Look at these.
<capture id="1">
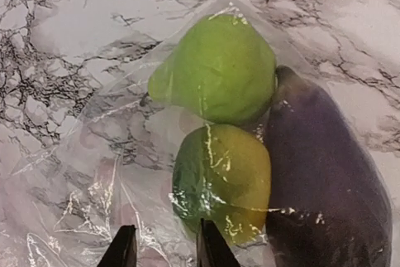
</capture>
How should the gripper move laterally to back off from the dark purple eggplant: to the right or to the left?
left
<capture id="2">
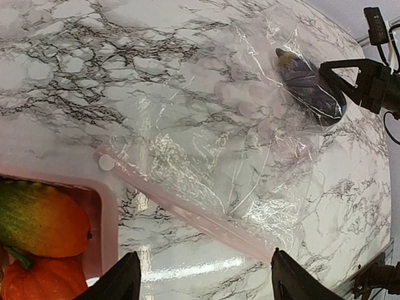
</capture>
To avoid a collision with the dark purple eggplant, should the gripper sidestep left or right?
left
